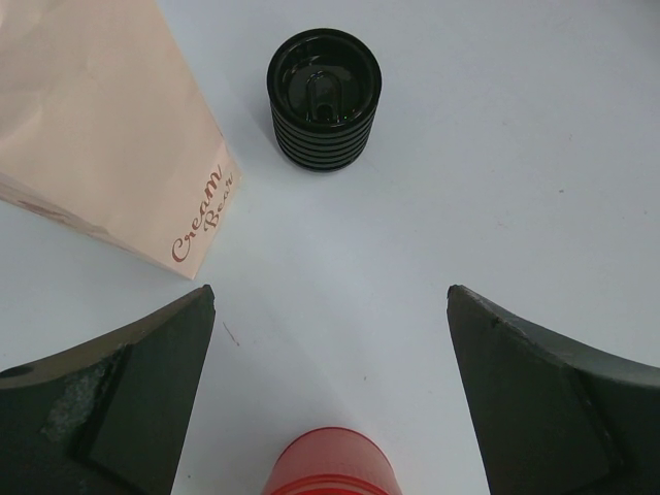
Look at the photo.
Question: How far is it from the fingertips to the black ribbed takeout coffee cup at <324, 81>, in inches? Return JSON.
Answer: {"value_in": 9.5}

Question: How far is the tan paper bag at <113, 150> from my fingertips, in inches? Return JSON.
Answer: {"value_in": 5.7}

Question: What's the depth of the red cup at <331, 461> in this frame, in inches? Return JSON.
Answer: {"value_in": 9.1}

